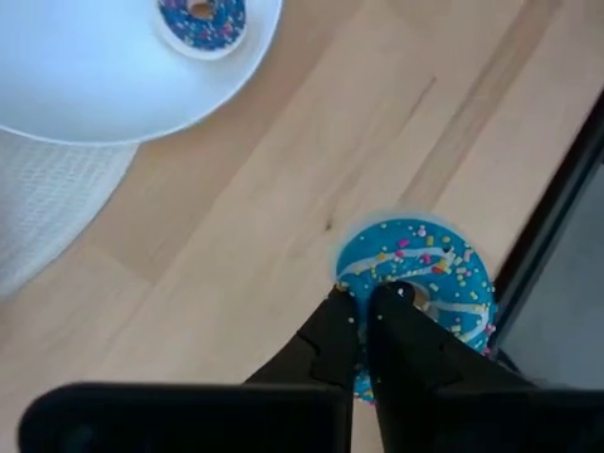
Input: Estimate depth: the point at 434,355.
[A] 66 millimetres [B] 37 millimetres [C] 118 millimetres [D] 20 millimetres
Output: A
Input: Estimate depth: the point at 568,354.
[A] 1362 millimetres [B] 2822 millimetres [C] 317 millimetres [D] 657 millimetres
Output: A
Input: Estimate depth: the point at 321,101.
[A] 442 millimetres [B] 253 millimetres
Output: B
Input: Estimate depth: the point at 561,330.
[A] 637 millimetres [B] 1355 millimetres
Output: B
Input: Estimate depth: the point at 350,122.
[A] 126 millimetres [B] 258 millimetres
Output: B
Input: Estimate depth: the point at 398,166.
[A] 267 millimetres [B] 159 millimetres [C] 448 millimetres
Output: A
